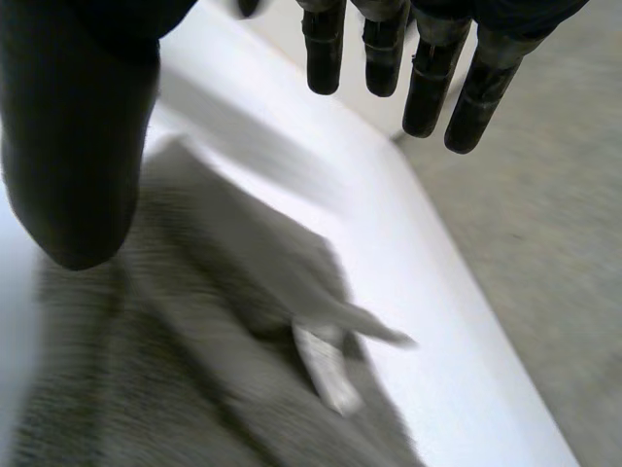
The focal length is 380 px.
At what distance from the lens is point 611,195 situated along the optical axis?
22.72 inches

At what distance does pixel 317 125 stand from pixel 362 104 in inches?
10.40

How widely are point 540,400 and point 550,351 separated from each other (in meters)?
0.073

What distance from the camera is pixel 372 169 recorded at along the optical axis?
0.640m

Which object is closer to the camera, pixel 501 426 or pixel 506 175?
pixel 501 426

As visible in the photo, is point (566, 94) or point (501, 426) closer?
point (501, 426)

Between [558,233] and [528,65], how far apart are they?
343 mm

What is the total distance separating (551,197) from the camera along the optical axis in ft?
2.087

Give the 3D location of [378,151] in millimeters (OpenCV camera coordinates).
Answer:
(137, -152, 739)

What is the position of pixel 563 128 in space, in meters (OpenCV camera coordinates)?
(0.441, -0.175, 0.654)

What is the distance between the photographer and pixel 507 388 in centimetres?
49.4

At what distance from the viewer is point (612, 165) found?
1.925 feet

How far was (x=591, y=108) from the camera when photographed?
0.631m

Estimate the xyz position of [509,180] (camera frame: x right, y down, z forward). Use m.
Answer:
(0.369, -0.091, 0.695)

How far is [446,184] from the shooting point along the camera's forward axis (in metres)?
0.785

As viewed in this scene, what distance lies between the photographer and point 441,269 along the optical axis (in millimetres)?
593

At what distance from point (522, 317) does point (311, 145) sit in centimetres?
43.9

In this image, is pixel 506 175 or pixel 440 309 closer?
pixel 440 309

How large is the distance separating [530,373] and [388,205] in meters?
0.337

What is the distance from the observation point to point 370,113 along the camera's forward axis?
82.3 cm

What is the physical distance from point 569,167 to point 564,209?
7.3 cm
